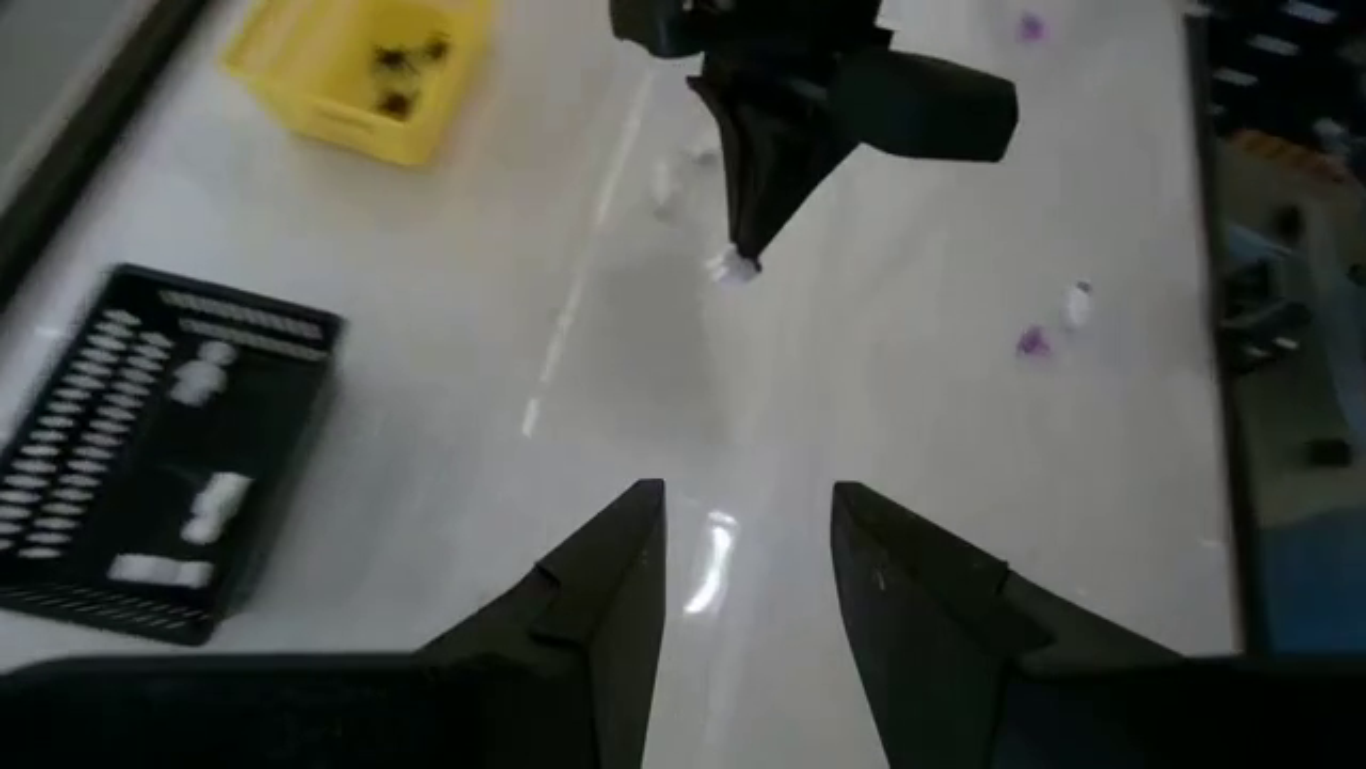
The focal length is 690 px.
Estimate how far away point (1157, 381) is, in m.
0.47
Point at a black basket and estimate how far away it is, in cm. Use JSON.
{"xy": [116, 451], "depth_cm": 33.6}
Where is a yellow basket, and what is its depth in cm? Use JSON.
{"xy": [357, 67], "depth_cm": 44.0}
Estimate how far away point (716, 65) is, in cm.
28.5
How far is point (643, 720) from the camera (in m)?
0.09
